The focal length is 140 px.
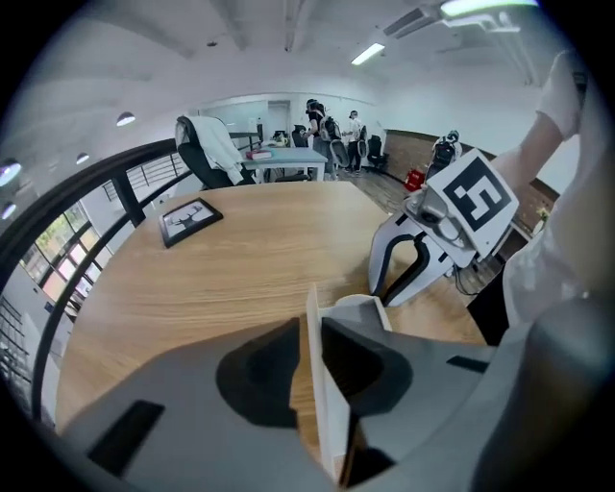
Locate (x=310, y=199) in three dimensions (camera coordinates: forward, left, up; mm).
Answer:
(419, -13, 142)

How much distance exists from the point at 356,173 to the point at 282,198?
13.307 feet

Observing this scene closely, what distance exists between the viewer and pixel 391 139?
3.280 meters

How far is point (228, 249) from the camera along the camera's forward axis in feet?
0.829

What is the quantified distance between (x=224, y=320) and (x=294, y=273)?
0.118m

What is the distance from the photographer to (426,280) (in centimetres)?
13.8

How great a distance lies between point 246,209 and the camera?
0.371m

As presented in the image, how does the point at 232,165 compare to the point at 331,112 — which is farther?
the point at 331,112

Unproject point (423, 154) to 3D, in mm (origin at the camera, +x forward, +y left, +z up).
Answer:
(2492, -2731, 2177)

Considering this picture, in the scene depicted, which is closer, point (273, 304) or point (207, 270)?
point (273, 304)

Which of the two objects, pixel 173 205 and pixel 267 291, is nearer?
pixel 267 291

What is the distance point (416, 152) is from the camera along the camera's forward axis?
8.708 ft

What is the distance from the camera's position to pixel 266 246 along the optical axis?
0.857 feet

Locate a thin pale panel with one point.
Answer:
(327,414)

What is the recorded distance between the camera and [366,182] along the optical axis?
10.424ft

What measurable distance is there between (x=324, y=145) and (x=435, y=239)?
291.7cm

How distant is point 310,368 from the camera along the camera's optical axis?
12.6cm

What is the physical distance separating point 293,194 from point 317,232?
21.0 cm
